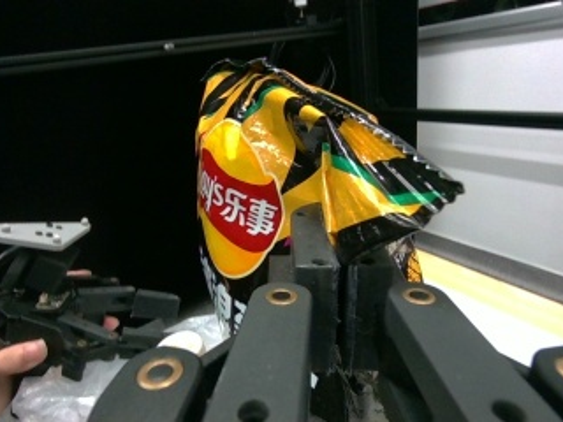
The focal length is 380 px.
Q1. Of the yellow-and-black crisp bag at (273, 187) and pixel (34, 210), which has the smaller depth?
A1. The yellow-and-black crisp bag at (273, 187).

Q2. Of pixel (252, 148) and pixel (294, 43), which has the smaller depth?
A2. Pixel (252, 148).

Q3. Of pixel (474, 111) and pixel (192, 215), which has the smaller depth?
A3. Pixel (474, 111).

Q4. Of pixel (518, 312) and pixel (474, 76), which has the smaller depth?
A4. Pixel (518, 312).

